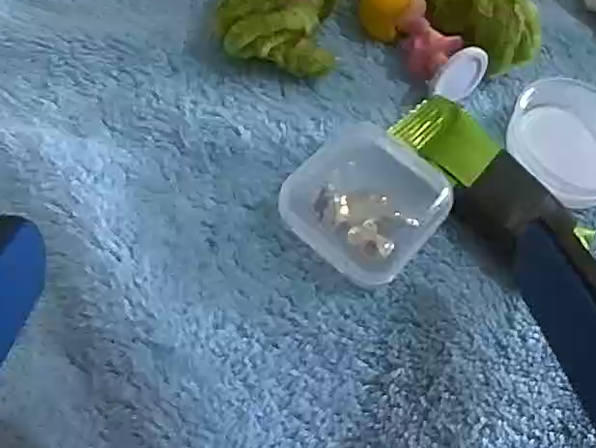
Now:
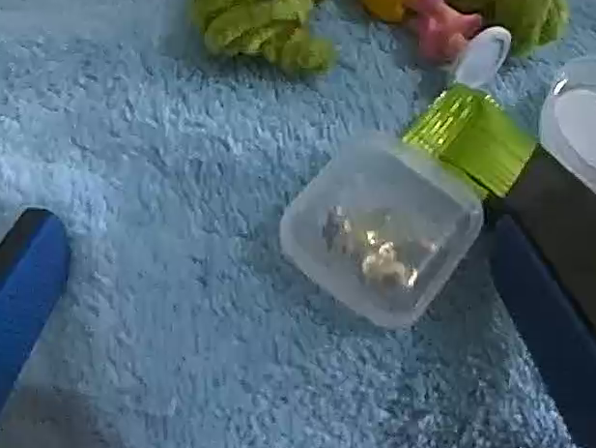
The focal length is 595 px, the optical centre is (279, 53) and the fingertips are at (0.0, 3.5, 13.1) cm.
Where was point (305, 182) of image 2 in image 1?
[301, 163]
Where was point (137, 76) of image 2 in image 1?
[164, 73]
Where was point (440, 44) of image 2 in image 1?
[425, 61]
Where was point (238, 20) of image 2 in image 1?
[253, 27]
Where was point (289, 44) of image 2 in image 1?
[295, 51]
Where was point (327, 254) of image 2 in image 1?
[319, 224]
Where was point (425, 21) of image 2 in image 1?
[412, 41]
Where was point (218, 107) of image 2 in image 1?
[232, 101]
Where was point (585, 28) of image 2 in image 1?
[561, 54]
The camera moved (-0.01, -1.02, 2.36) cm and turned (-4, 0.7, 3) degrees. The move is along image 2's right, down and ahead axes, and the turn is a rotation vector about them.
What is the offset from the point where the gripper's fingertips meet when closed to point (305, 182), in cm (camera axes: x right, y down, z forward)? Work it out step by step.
In image 1: (301, 163)
Lens distortion: small
Corrected for the turn = (301, 163) rotated by (4, -0.7, -3) degrees = (298, 119)
Parallax in y = 119 - 182 = -63 px
Pixels from centre = 119 - 53 = 66 px
Depth = (focal length * move down - pixels from centre * move ahead) / parallax = (595 * (-1.02) - 66 * 2.36) / (-63) = (-606.9 - 155.76) / (-63) = -762.66 / (-63) = 12.1 cm
Right of the camera = (x - centre x) * depth / focal length = (305 - 279) * 12.1 / 595 = 0.5 cm
Down from the camera = (y - centre y) * depth / focal length = (182 - 53) * 12.1 / 595 = 2.6 cm
Offset = (right, down, depth) - fingertips = (0.5, 2.6, 12.1) - (0.0, 3.5, 13.1) = (0.5, -0.9, -1.0) cm
Would the fingertips close on that exact spot? maybe
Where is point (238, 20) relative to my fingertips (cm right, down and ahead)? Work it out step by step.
In image 1: (253, 27)
Lens distortion: small
Corrected for the turn = (253, 27) rotated by (4, -0.7, -3) degrees = (243, -13)
Parallax in y = -13 - 20 = -33 px
Pixels from centre = -13 - 53 = -66 px
Depth = (focal length * move down - pixels from centre * move ahead) / parallax = (595 * (-1.02) - (-66) * 2.36) / (-33) = (-606.9 - (-155.76)) / (-33) = -451.14 / (-33) = 13.7 cm
Right of the camera = (x - centre x) * depth / focal length = (238 - 279) * 13.7 / 595 = -0.9 cm
Down from the camera = (y - centre y) * depth / focal length = (20 - 53) * 13.7 / 595 = -0.8 cm
Offset = (right, down, depth) - fingertips = (-0.9, -0.8, 13.7) - (0.0, 3.5, 13.1) = (-0.9, -4.3, 0.6) cm
Would the fingertips close on that exact spot? no
